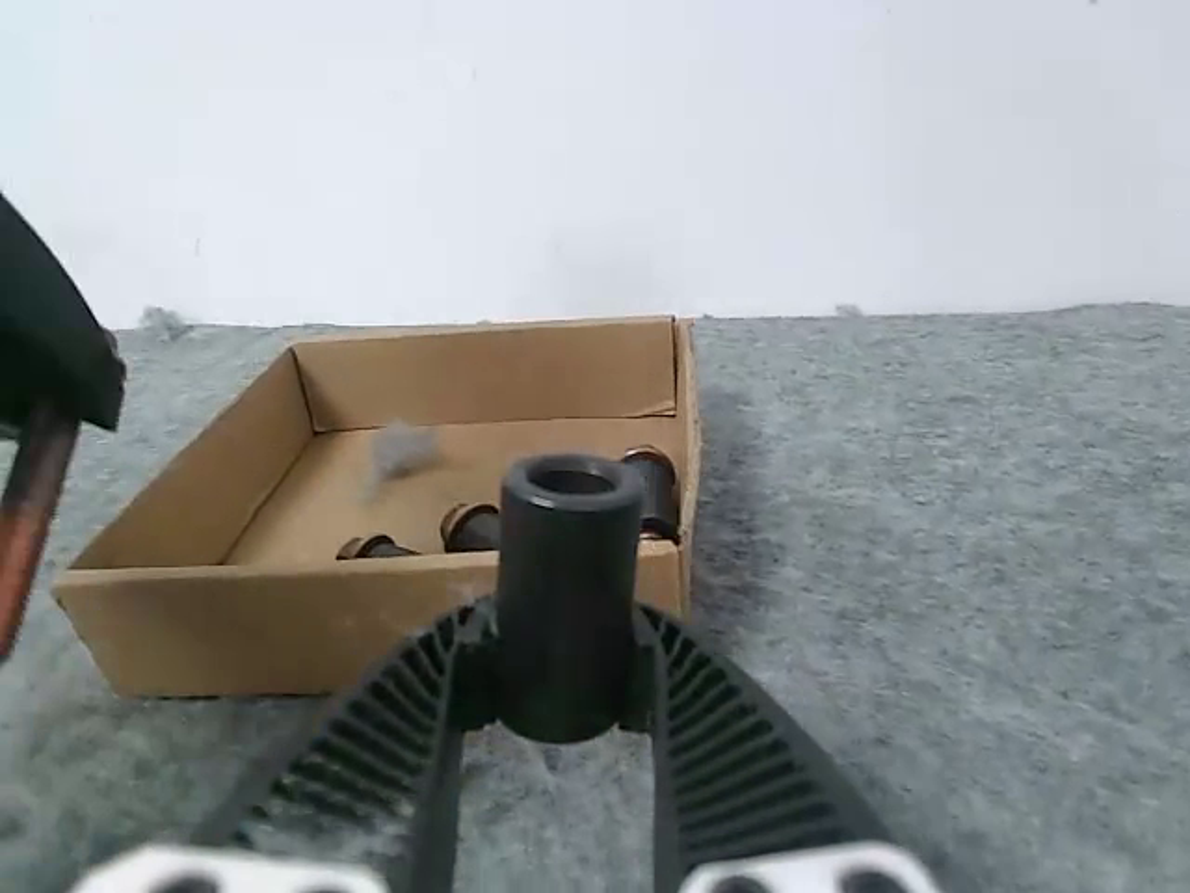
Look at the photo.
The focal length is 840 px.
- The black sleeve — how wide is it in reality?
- 1.8 cm
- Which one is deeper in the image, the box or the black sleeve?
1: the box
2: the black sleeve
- 1
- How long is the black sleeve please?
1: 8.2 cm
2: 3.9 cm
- 2
